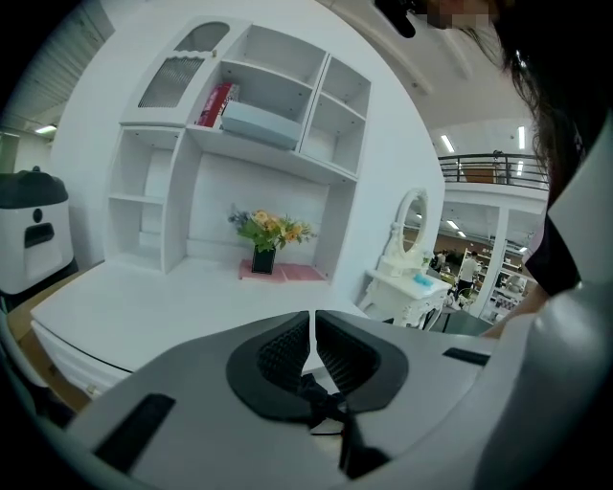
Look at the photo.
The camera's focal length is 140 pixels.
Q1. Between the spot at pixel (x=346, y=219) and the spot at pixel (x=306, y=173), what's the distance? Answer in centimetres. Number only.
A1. 28.6

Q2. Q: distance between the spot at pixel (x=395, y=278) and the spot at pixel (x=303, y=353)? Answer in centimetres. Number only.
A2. 116.1

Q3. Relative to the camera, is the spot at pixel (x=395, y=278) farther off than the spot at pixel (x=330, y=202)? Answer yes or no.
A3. yes

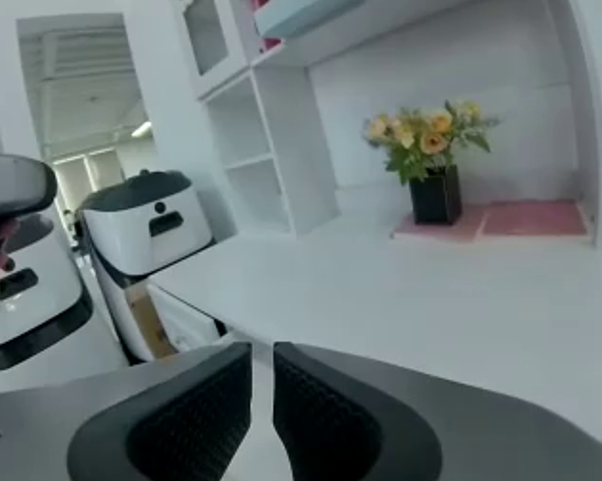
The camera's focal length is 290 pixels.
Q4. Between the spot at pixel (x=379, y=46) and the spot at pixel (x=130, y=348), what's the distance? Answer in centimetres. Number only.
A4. 155.2

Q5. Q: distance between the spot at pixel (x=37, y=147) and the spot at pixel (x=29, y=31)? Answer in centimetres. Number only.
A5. 91.0

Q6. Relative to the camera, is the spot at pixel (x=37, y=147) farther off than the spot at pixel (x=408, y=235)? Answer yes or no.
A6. yes

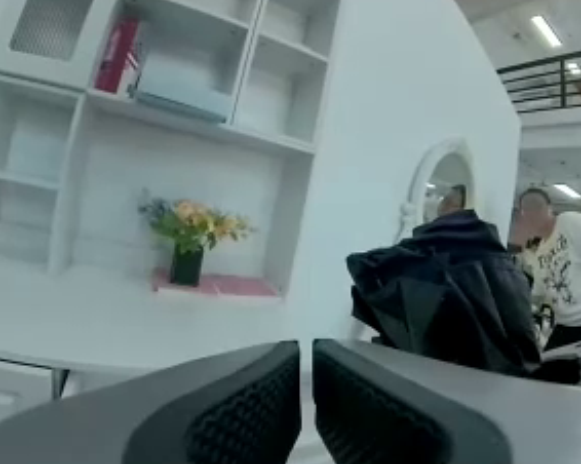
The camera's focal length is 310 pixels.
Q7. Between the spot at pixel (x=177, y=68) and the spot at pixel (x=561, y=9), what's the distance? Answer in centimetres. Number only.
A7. 587.9

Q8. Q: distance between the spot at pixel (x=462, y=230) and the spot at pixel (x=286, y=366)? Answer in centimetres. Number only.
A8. 12.7

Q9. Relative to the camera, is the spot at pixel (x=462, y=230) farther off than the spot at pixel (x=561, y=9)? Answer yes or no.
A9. no

